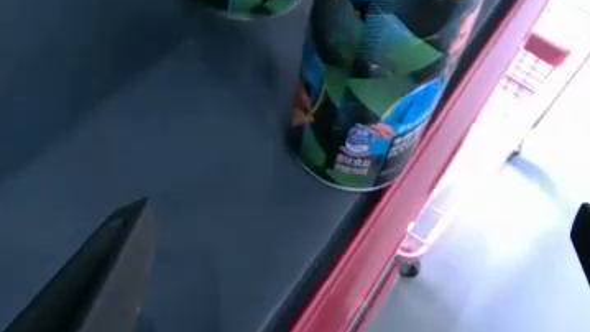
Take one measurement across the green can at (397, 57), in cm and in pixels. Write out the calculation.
Actual size ≈ 6.0 cm
Opposite edges: (308, 34), (451, 71)
Size in pixels = √((451 − 308)² + (71 − 34)²) = 148 px
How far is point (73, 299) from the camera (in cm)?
9.4
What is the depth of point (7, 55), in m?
0.28
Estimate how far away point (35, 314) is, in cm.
8.8
